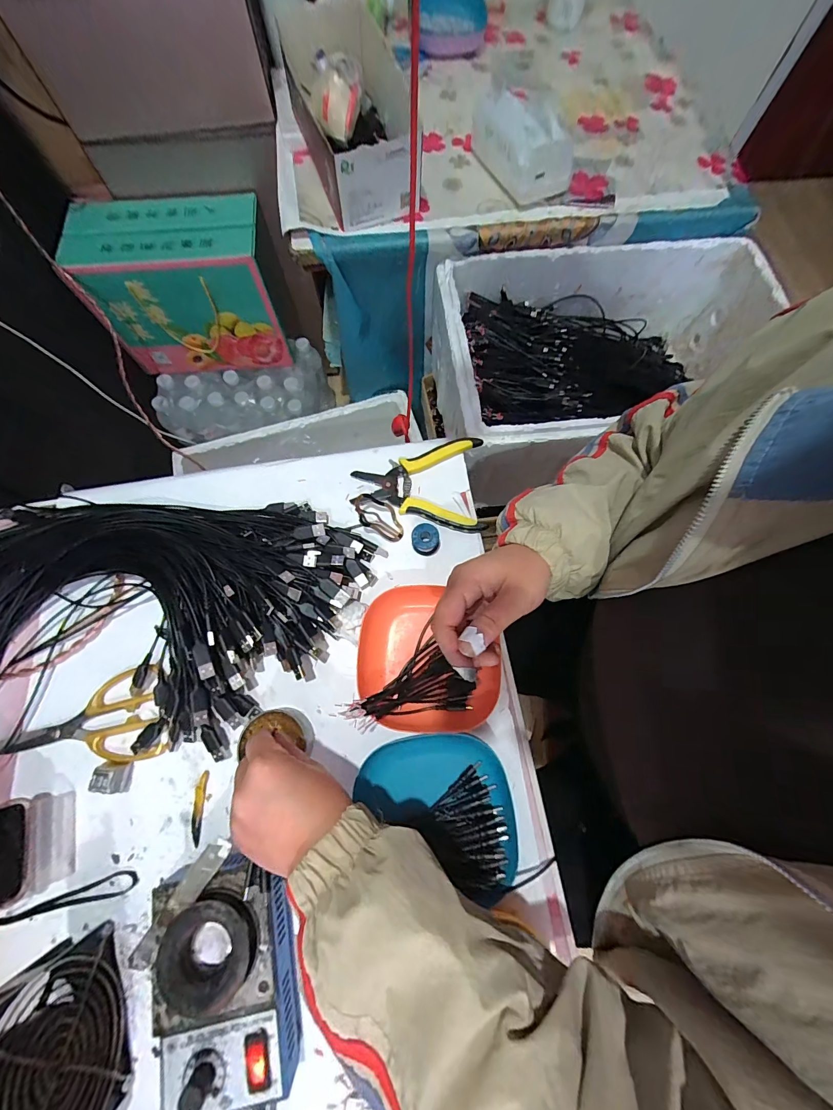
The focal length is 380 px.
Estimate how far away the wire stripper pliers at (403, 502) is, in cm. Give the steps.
Edge pixels: (360, 523), (483, 523)
Actual size parallel to the image plane ≈ 14.6 cm
Size in pixels = 483 − 360 = 123 px
Distance from the camera = focal length × actual size ÷ size in pixels = 380 × 14.6 ÷ 123 = 45.1 cm
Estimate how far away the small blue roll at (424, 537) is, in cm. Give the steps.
Edge pixels: (426, 522), (426, 556)
Actual size parallel to the image plane ≈ 3.9 cm
Size in pixels = 556 − 522 = 34 px
Distance from the camera = focal length × actual size ÷ size in pixels = 380 × 3.9 ÷ 34 = 43.6 cm
